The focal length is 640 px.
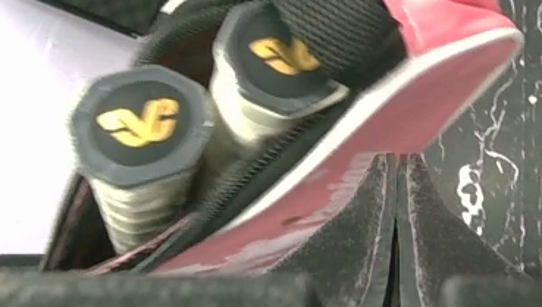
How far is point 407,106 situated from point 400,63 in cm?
1.9

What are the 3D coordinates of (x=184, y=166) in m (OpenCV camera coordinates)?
(-0.018, 0.003, 0.149)

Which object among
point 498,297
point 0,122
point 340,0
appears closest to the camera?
point 498,297

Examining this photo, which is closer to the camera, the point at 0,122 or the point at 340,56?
the point at 340,56

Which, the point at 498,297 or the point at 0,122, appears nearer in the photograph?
the point at 498,297

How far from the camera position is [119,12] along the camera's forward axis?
91.2 cm

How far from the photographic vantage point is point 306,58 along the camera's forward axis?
14.2 centimetres

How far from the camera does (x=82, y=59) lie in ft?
3.18

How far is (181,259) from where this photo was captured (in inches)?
7.03

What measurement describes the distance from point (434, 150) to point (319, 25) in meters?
0.47

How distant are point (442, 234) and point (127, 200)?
8.4cm

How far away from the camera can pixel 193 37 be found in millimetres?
154

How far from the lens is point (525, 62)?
0.52 m

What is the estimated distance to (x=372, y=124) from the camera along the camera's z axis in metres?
0.15

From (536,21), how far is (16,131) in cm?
68.4

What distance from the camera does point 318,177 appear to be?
160 millimetres

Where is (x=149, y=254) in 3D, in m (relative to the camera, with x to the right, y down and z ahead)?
(-0.031, 0.026, 0.183)

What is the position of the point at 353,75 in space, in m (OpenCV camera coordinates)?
(0.018, -0.017, 0.138)

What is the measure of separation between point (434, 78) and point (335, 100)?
27 millimetres

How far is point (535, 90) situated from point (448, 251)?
474 millimetres

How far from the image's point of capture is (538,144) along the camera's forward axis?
50.2 cm

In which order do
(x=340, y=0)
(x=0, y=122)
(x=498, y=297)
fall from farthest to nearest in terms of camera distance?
(x=0, y=122), (x=340, y=0), (x=498, y=297)
